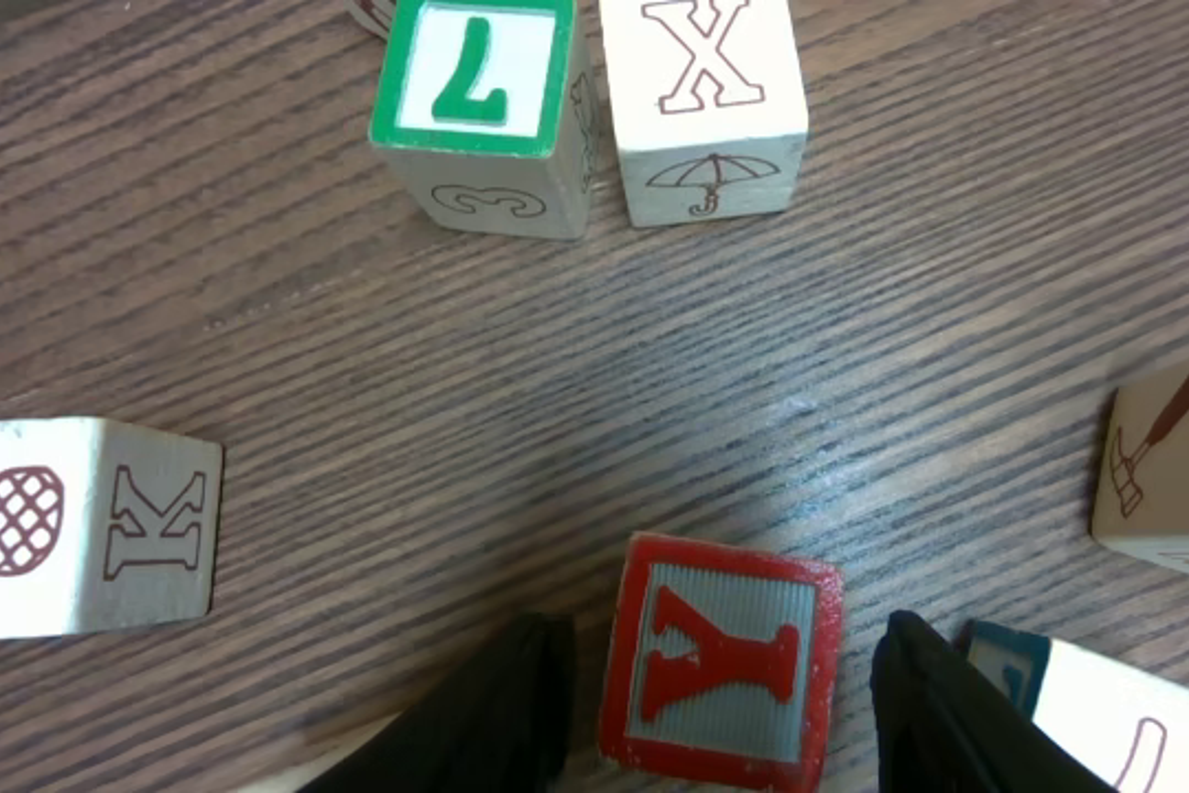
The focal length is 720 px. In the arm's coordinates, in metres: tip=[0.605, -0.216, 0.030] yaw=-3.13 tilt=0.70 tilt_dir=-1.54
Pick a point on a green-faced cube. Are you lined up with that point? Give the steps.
Green-faced cube: pixel (483, 133)
Where the gripper would land if it went straight down: (691, 651)
Error right in the image ≈ -0.033 m
Error up in the image ≈ 0.075 m
Image right, in the arm's axes = (cos(yaw), sin(yaw)) = (cos(-3.13), sin(-3.13)) = (-1.000, -0.012)
Image up, in the arm's axes = (-sin(yaw), cos(yaw)) = (0.012, -1.000)
Move = error right × image right + error up × image up = -0.033 × (-1.000, -0.012) + 0.075 × (0.012, -1.000) = (0.034, -0.075) m
Target = tip + move = (0.605, -0.216) + (0.034, -0.075) = (0.639, -0.291) m
Length of the move = √(0.034² + (-0.075)²) = 0.082 m
Lined up (within 0.02 m)? 0.082 ≥ 0.02, so no
